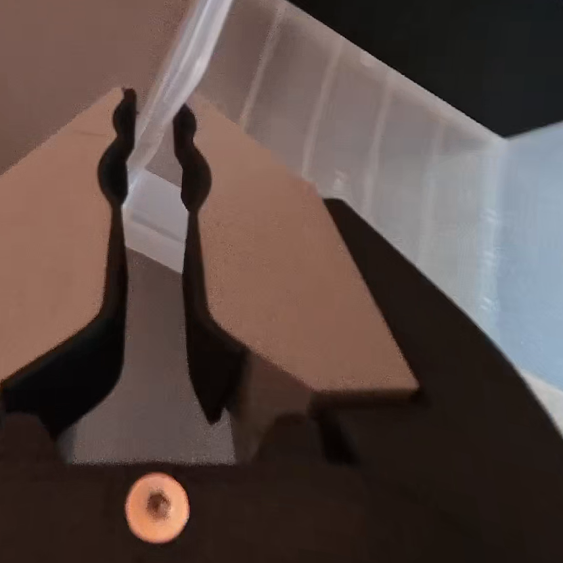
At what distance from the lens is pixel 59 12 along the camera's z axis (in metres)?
0.178

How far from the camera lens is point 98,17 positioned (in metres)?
0.188

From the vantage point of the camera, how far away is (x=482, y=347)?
82 millimetres

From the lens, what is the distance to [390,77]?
10.75 inches

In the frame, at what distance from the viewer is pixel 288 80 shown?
23.7cm

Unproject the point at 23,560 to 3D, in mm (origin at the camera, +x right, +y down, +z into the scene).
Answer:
(-23, 24, 50)

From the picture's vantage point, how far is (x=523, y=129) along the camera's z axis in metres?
0.297

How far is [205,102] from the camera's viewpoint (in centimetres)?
11.7

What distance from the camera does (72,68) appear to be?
0.590 feet

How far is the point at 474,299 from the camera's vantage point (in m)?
0.278
